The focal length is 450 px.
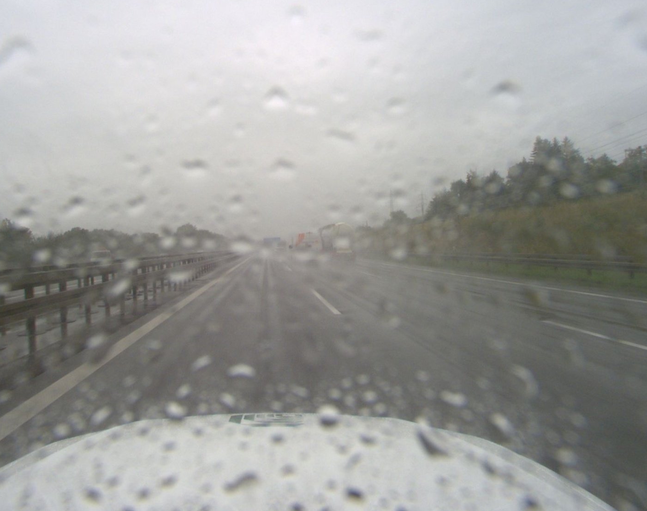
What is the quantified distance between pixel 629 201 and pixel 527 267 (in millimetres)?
9638

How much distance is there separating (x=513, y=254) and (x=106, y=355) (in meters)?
22.2

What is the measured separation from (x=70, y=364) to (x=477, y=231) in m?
37.6

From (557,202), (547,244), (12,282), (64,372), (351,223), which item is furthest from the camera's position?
(351,223)

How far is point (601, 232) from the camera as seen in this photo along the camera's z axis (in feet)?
82.7

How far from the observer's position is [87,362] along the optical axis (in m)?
5.63

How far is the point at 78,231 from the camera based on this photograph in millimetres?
66813

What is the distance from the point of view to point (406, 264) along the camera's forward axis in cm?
4354

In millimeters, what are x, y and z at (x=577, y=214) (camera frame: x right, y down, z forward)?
(15448, -2614, 30473)

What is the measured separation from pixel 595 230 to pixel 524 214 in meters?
11.6

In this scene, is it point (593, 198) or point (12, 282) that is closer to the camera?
point (12, 282)

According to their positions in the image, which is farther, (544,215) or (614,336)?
(544,215)

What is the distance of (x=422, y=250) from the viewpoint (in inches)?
1709

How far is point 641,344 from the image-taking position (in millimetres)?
7088

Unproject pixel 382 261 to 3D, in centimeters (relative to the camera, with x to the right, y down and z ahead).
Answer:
(523, 52, 4399)

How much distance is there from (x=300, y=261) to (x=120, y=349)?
2522 centimetres

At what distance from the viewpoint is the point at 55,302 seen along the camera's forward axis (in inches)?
308

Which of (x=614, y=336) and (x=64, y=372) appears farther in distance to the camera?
(x=614, y=336)

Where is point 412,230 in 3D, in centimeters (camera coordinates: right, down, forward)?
(788, -235, 4350)

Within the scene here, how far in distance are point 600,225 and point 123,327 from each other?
25.6m

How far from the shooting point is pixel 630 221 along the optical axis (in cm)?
2394

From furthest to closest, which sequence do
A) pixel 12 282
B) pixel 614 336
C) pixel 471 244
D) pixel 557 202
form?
1. pixel 471 244
2. pixel 557 202
3. pixel 614 336
4. pixel 12 282

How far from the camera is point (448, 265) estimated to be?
101 ft
